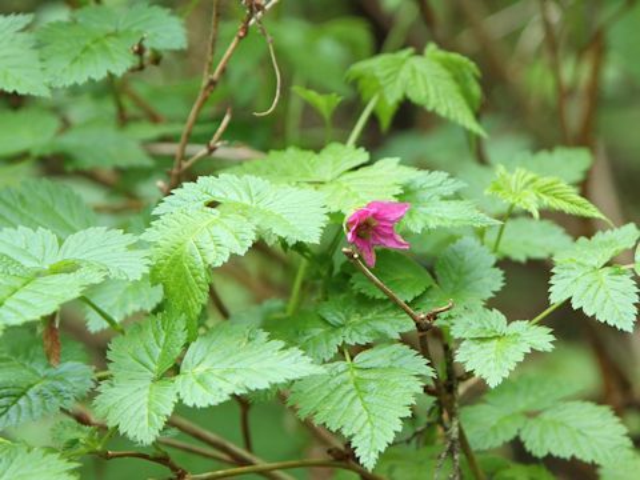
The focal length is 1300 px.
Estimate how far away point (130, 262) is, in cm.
59.7
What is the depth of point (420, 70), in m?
0.760
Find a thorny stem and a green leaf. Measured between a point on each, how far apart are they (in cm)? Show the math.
Thorny stem: at (392, 295), depth ~ 61.8 cm
Green leaf: at (255, 204), depth ~ 61.7 cm
Gap across the image ~ 7.8 cm
Depth gap = 61.8 - 61.7 = 0.1 cm
Straight-line distance = sqrt(gap across the image**2 + depth gap**2) = sqrt(7.8**2 + 0.1**2) = 7.8 cm
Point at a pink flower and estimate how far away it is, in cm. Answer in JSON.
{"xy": [376, 228], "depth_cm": 62.6}
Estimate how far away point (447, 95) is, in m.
0.751
